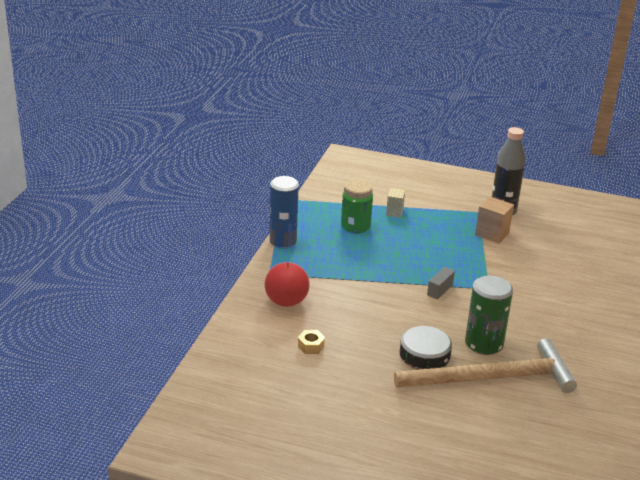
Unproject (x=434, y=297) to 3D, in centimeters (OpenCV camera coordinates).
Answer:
(20.7, 10.4, 188.6)

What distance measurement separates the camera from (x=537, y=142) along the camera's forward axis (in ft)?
13.205

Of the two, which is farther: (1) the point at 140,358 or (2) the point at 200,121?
(2) the point at 200,121

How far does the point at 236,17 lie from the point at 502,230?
325.8 centimetres

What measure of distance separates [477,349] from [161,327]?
4.527 feet

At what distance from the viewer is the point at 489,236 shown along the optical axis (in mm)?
2060

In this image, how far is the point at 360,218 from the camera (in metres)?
2.041

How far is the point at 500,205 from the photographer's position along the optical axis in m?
2.049

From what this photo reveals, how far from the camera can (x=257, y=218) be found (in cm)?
345.6

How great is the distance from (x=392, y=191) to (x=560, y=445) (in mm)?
714

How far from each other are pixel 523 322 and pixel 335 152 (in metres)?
0.702

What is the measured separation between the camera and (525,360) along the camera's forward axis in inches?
67.35

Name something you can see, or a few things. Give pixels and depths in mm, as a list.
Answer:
- bottle (510, 169): 2093 mm

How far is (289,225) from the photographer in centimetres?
197.7

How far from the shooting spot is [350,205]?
202.9cm

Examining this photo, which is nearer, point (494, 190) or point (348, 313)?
point (348, 313)

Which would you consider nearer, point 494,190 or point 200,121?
point 494,190

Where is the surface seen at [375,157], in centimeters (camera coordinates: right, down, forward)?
(12.5, -18.5, 234.7)
